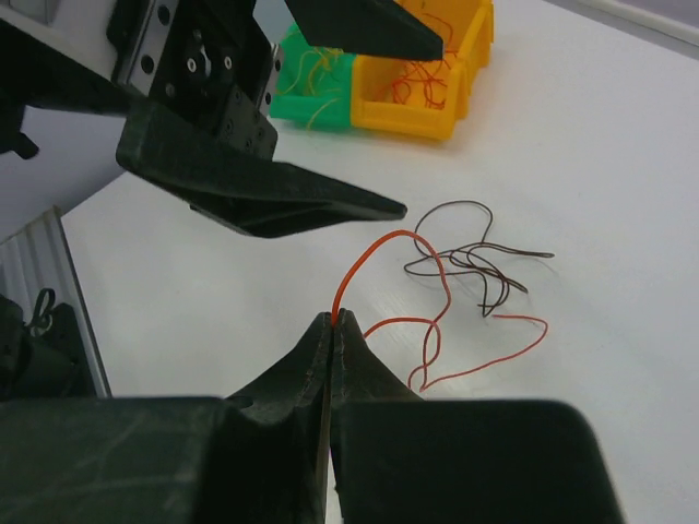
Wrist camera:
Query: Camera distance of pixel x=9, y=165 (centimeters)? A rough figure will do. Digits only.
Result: 56
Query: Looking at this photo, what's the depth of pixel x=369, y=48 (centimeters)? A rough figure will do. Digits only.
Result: 23
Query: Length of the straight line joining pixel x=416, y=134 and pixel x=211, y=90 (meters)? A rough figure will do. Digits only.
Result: 0.32
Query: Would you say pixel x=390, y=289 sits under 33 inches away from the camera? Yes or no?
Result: yes
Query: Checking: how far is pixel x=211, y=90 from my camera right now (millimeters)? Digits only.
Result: 181
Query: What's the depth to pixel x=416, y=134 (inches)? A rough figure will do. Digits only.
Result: 18
